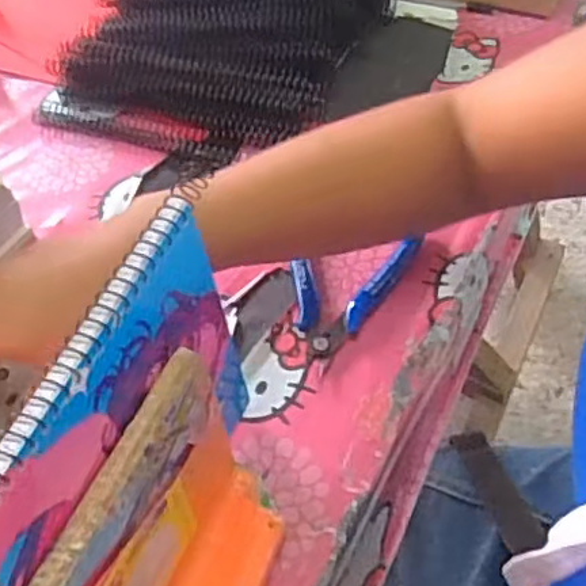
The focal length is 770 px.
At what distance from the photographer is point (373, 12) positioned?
606mm

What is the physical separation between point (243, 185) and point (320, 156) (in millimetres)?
44

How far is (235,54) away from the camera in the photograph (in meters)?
0.578

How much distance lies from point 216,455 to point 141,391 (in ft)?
0.296

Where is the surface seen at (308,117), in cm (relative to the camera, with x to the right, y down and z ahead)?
(1.1, -13.0, 55.5)

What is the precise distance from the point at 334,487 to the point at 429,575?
6.47 inches

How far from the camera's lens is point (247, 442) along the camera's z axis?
1.362ft

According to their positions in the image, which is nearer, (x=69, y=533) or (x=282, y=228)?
(x=69, y=533)

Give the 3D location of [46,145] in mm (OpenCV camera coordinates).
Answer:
(-192, -114, 581)

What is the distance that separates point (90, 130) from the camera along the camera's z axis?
0.584m

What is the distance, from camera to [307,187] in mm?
396

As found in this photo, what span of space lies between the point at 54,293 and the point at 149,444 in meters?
0.095

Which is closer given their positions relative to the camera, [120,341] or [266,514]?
[120,341]

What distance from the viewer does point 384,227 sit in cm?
41.9

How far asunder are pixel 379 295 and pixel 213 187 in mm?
129

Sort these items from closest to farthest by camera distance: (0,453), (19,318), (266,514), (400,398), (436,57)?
(0,453), (19,318), (266,514), (400,398), (436,57)

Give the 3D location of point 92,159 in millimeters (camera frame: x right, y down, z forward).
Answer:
(-151, -100, 565)

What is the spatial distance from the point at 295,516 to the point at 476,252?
19.3 centimetres

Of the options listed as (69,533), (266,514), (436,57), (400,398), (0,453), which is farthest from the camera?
(436,57)

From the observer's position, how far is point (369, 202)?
40.9 centimetres

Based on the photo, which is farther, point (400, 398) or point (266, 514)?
point (400, 398)

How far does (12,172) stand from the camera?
1.840 feet

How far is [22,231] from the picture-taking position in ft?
1.705
